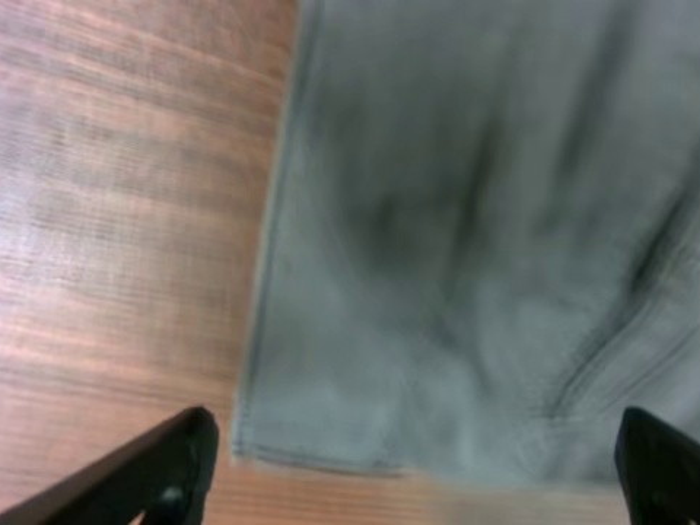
How far must I push the gripper forward so the fingertips line up with the grey cloth at (575, 232), in centimeters? Just the number.
=> 6.8
Align with the grey cloth at (575, 232): left or right?
=> right
Seen from my wrist camera, is the grey cloth at (575, 232) above or below my line, and how far, in centimeters?
=> 1.5 up
